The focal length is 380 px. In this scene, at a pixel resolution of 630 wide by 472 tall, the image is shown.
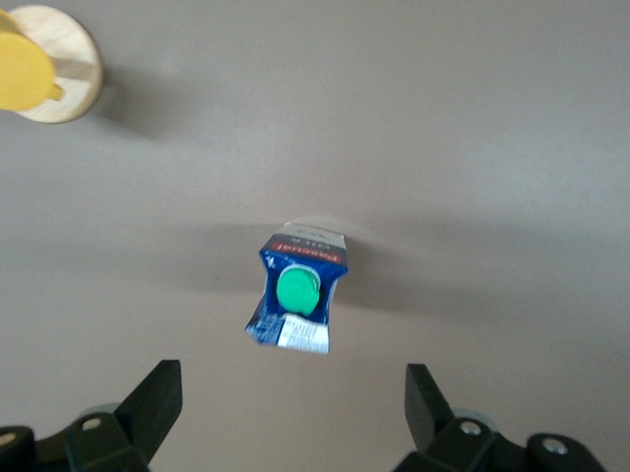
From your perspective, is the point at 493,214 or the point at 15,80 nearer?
the point at 15,80

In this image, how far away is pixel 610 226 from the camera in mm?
470

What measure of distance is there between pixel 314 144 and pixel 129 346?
0.369 meters

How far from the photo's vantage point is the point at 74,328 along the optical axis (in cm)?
51.6

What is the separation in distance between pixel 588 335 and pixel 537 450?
19.73 inches

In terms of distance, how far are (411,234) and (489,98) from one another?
18.6cm

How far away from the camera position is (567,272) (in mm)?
480

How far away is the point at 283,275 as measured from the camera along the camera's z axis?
0.941 feet

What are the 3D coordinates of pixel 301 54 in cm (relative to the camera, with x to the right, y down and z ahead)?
(-2.0, -22.2, 45.3)

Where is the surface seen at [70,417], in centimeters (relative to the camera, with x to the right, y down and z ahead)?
(-35.2, 25.2, 53.7)

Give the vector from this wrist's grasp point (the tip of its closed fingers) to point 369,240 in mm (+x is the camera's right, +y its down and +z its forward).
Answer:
(75, -62, 320)

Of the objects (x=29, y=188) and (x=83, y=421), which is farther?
(x=29, y=188)

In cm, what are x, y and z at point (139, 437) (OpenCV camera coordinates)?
(-5.6, 6.1, 11.8)

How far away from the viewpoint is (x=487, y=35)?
17.43 inches

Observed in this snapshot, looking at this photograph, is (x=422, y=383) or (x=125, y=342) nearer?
(x=422, y=383)

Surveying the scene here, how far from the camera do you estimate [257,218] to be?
48.5cm

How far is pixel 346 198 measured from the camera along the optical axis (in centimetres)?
47.7

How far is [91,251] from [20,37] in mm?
262

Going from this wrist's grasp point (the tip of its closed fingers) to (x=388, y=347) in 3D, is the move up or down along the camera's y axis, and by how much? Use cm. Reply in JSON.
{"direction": "down", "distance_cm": 8.0}

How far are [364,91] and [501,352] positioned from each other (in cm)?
37.8

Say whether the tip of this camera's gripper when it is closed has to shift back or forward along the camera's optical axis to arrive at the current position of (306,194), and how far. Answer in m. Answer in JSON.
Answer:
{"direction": "forward", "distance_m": 0.313}

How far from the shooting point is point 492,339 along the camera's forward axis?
497 millimetres

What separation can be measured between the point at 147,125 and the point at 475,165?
1.342 feet

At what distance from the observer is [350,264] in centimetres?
48.9

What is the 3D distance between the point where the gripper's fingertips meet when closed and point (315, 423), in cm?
40.9

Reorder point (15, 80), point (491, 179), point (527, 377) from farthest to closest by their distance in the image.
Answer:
point (527, 377), point (491, 179), point (15, 80)

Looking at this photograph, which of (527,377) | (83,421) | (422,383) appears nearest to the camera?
(83,421)
